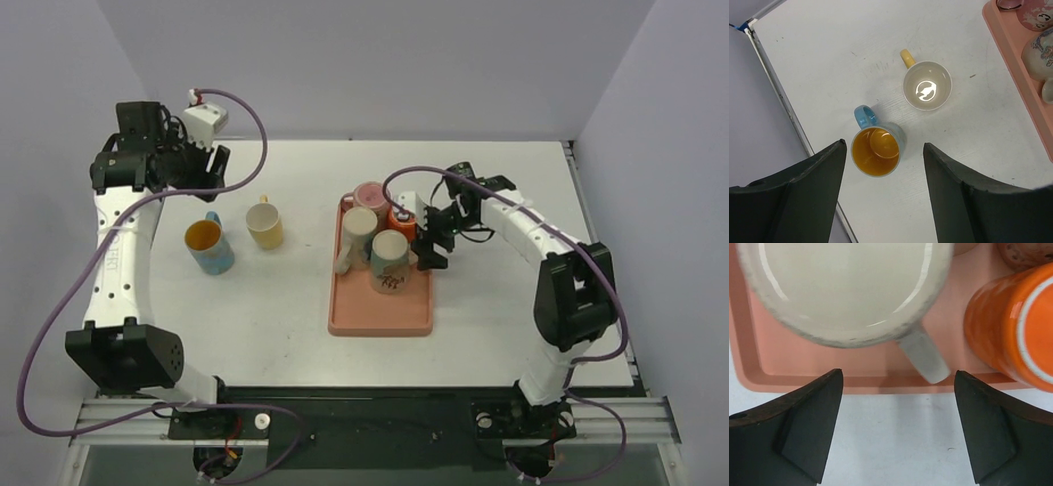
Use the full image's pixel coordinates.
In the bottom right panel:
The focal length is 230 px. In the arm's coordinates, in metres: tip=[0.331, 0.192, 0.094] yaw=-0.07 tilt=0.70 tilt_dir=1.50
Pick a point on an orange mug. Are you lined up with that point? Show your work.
Orange mug: pixel (1039, 325)
Spot straight below the gripper: (899, 352)
Gap right in the image ≈ 0.083 m
Gap up in the image ≈ 0.035 m
Image right, in the arm's axes = (cos(yaw), sin(yaw)) = (cos(-0.07), sin(-0.07)) = (0.998, -0.070)
Image up, in the arm's axes = (-sin(yaw), cos(yaw)) = (0.070, 0.998)
Move = gap right × image right + gap up × image up = 0.083 × (0.998, -0.070) + 0.035 × (0.070, 0.998) = (0.085, 0.029) m
Target = tip + move = (0.331, 0.192) + (0.085, 0.029) = (0.416, 0.221) m
Distance to move = √(0.085² + 0.029²) = 0.090 m
Lined up (within 0.02 m)? 0.090 ≥ 0.02, so no
